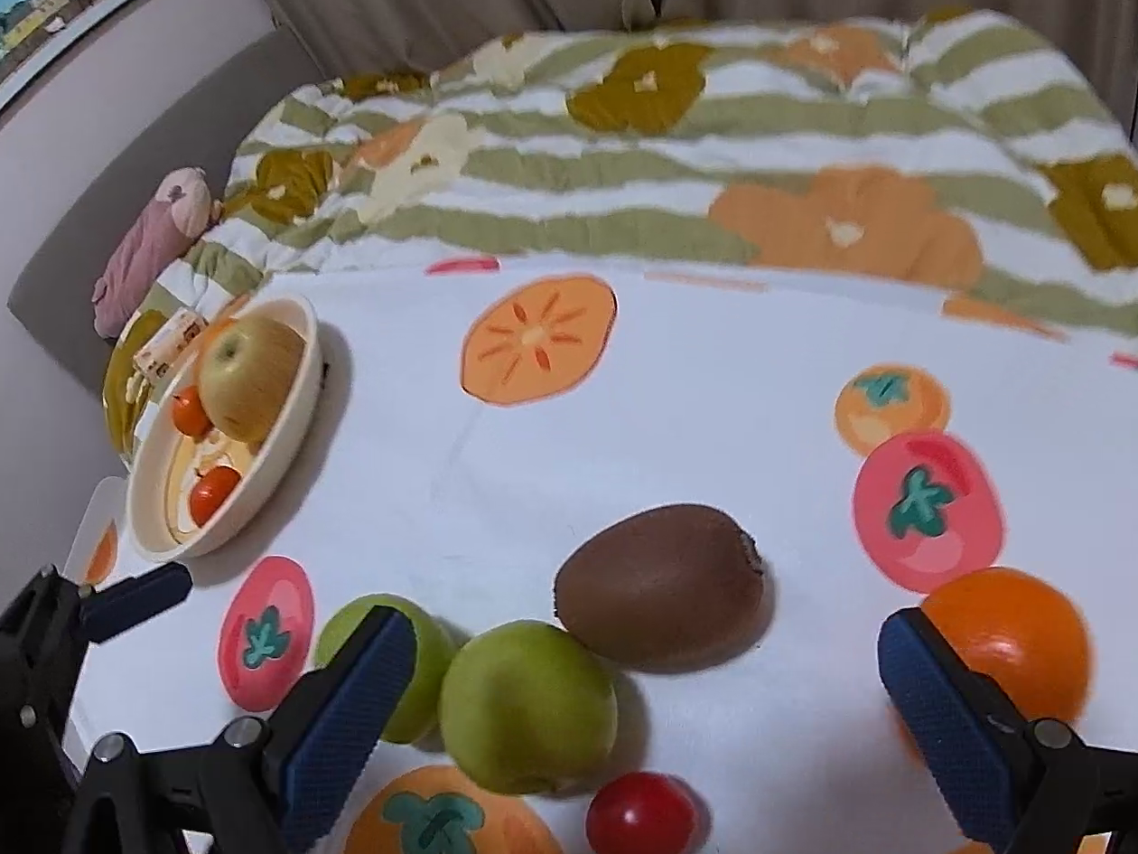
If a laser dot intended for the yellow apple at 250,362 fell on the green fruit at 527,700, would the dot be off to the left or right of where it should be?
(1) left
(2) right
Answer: 2
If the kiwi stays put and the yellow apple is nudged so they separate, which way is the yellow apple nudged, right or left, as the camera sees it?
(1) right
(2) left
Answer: 2
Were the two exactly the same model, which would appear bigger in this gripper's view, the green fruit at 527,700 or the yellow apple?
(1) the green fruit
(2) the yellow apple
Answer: 1
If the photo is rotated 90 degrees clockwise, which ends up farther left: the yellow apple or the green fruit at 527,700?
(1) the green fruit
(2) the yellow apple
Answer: 1
